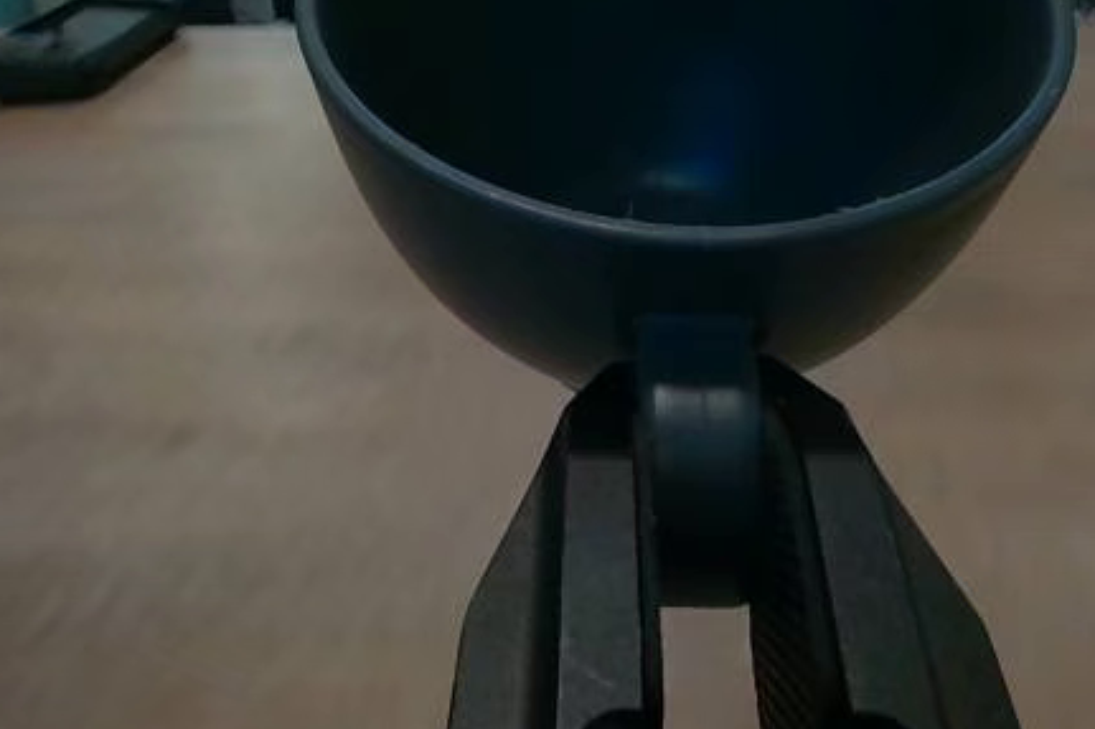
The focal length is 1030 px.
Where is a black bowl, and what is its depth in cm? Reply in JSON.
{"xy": [649, 57], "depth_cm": 17.4}
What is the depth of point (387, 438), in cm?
34.9
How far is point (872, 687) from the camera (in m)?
0.067
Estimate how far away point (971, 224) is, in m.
0.108
